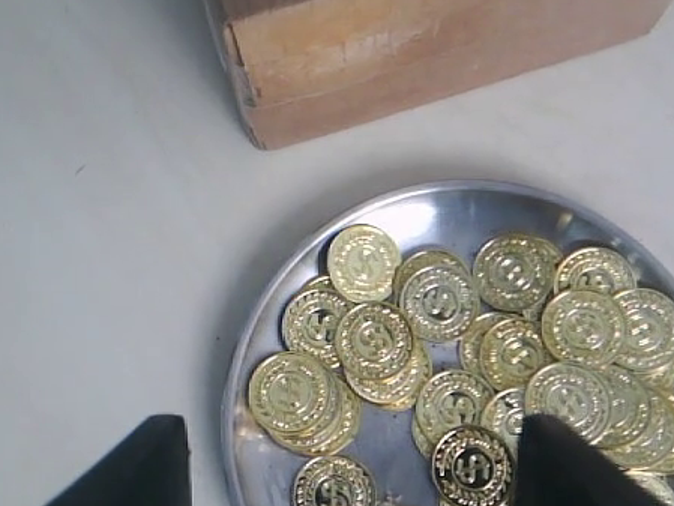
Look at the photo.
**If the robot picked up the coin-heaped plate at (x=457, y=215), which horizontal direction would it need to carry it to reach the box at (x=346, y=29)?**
left

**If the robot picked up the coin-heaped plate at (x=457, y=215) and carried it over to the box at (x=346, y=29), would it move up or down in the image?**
up

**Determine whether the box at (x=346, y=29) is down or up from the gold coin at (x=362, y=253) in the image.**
up

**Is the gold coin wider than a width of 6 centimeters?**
no

